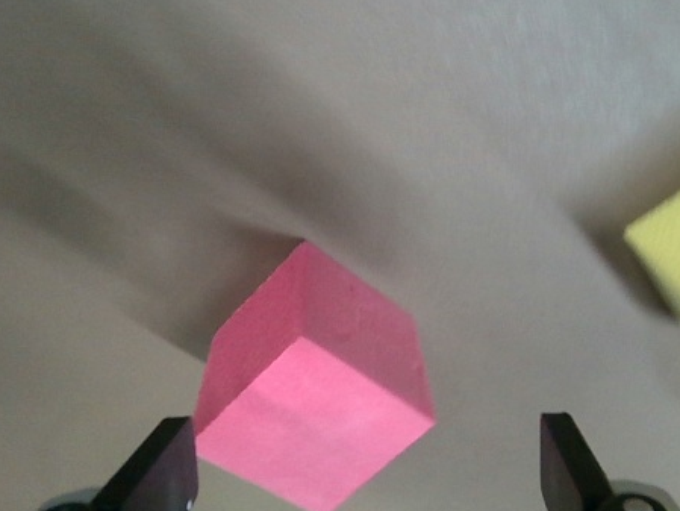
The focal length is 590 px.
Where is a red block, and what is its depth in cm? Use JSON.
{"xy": [315, 395], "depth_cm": 18.4}
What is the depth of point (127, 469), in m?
0.121
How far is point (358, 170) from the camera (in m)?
0.219
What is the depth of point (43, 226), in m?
0.212
